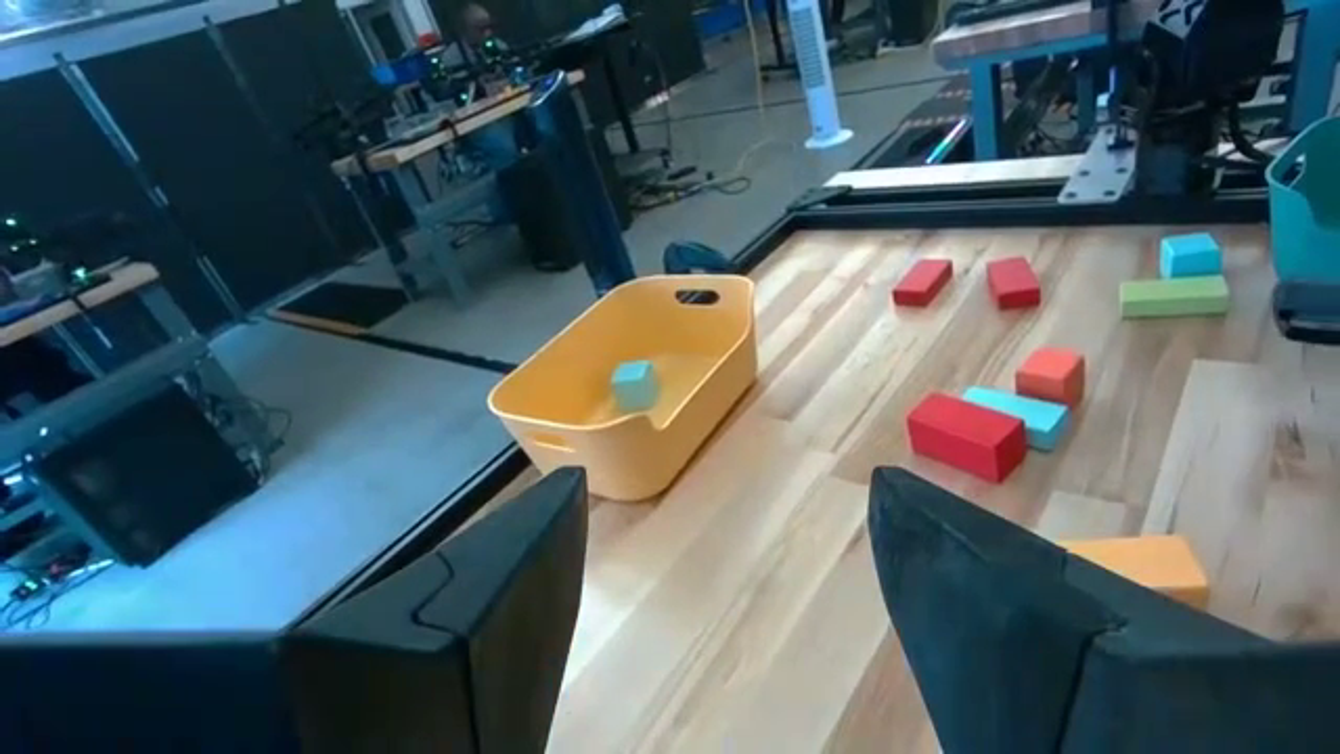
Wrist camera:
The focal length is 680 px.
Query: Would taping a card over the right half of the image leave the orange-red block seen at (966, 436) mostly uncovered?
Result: no
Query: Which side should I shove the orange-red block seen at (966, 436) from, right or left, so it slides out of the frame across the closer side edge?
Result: left
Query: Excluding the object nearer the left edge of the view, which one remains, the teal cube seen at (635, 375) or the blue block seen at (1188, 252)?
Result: the blue block
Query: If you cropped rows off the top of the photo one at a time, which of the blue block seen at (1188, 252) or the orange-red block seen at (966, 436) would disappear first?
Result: the blue block
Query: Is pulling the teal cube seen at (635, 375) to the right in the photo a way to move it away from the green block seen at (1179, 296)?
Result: no
